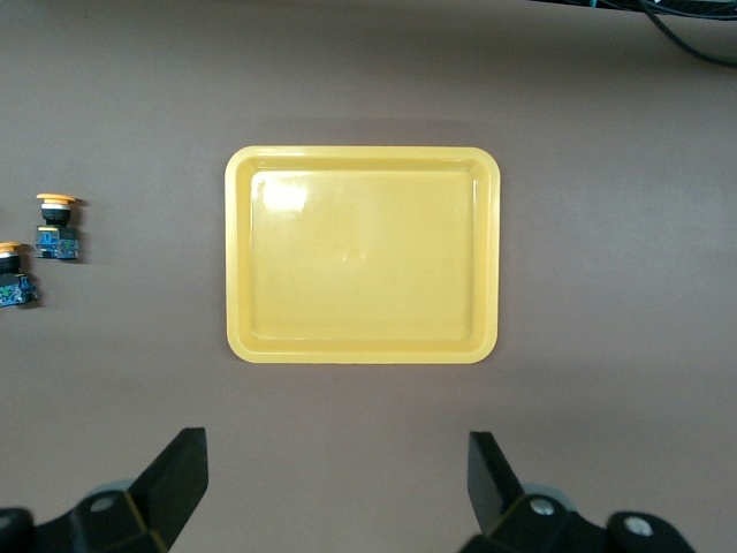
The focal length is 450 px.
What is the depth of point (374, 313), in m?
0.575
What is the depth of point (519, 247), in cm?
57.1
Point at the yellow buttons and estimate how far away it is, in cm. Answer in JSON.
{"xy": [14, 277], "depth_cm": 55.0}
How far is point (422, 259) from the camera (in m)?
0.572
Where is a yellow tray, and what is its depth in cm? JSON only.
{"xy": [363, 255], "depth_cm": 57.1}
